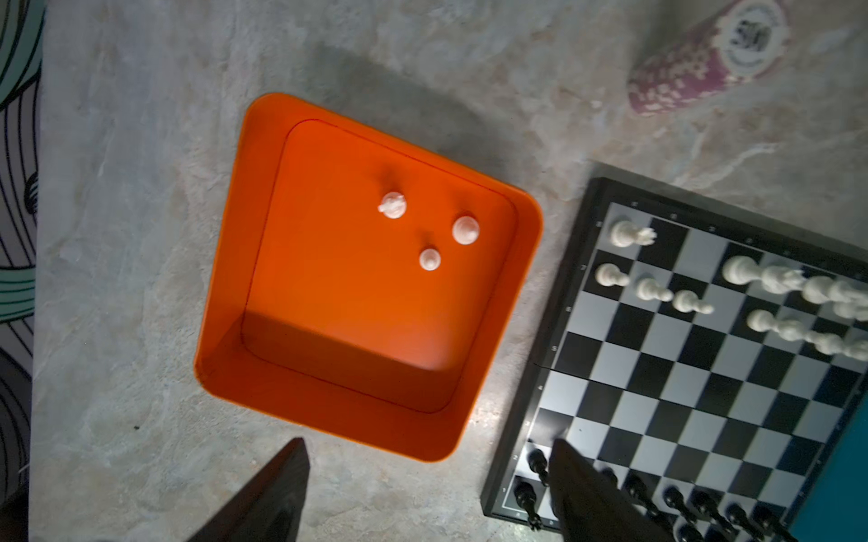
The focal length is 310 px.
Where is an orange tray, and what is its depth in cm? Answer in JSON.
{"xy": [329, 399], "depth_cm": 23.9}
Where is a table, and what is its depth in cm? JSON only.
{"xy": [140, 281], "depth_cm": 24.3}
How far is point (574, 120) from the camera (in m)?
0.23
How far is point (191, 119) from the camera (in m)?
0.22
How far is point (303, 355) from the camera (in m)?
0.25
